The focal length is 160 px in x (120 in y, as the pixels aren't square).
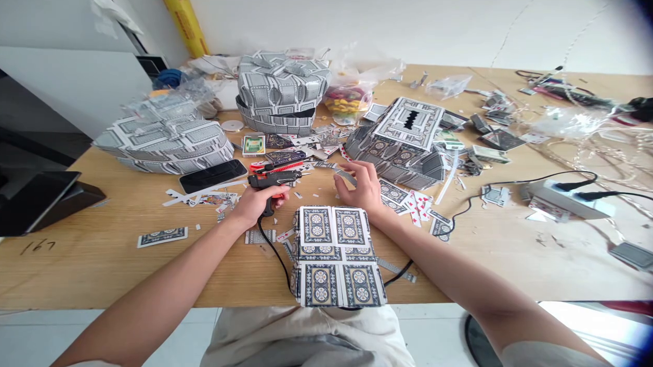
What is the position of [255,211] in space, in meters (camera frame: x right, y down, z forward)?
(-0.122, 0.064, 0.262)

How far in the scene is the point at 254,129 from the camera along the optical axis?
1.531ft

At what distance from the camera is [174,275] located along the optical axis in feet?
0.655

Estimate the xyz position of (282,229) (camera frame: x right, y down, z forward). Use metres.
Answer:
(-0.091, 0.125, 0.325)

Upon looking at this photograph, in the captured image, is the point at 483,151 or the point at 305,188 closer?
the point at 305,188

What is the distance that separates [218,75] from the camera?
0.604m

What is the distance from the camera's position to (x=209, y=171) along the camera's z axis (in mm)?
383

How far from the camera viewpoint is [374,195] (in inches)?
12.90

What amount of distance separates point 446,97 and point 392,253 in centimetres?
84.8

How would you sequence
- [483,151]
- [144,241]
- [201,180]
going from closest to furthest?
[144,241], [201,180], [483,151]

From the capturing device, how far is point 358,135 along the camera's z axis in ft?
1.496

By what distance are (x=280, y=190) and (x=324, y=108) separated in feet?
1.484

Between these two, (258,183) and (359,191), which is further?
(359,191)

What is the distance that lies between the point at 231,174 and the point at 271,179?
0.217m

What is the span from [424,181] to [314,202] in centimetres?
25.6

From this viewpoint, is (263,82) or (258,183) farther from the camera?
(263,82)

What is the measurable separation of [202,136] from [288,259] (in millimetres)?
363

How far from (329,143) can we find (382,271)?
1.314 feet

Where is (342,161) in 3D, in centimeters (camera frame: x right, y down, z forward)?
(3.9, -8.0, 46.1)

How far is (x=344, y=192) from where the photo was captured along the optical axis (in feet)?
1.109

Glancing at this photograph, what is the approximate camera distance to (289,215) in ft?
1.130

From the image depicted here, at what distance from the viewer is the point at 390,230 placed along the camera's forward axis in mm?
334

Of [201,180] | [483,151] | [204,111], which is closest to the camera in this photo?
[201,180]
